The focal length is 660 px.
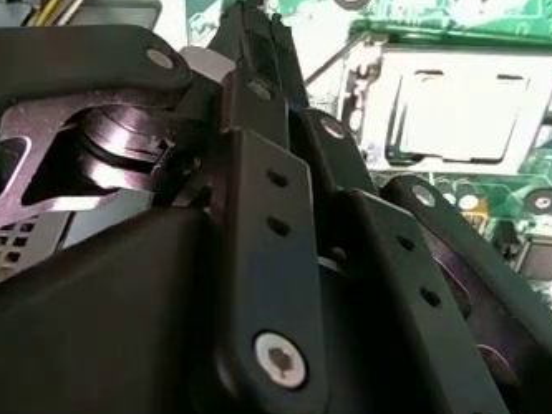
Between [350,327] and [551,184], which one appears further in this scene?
[551,184]

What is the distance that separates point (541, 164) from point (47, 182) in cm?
17.7

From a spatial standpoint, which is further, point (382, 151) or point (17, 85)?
point (382, 151)

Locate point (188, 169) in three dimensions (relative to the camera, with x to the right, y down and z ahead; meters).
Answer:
(-0.017, -0.007, 0.124)

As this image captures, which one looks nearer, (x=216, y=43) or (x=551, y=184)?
(x=216, y=43)

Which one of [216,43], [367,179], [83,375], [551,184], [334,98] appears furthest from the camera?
[551,184]

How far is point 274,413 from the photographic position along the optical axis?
6.5 centimetres

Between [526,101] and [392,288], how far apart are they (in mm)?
136

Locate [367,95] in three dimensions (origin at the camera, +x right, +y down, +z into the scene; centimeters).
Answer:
(2.9, -3.6, 21.3)

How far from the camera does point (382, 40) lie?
7.87 inches

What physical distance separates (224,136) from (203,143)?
0.017 metres

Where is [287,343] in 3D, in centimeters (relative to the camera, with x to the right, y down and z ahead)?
(0.1, 1.5, 7.3)

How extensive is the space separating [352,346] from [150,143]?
53mm

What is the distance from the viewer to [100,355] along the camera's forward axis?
0.067 metres

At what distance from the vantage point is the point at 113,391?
6.5cm

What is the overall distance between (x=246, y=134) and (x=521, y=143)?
0.142m

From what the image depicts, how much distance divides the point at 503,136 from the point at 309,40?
6.9cm

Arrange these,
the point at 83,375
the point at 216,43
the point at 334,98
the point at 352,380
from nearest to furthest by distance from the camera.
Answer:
1. the point at 83,375
2. the point at 352,380
3. the point at 216,43
4. the point at 334,98

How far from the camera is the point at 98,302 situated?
73mm

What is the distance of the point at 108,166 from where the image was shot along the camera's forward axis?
116 mm

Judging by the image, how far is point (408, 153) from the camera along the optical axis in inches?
8.92

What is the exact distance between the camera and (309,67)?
0.690 ft

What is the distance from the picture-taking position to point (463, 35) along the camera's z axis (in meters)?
0.200
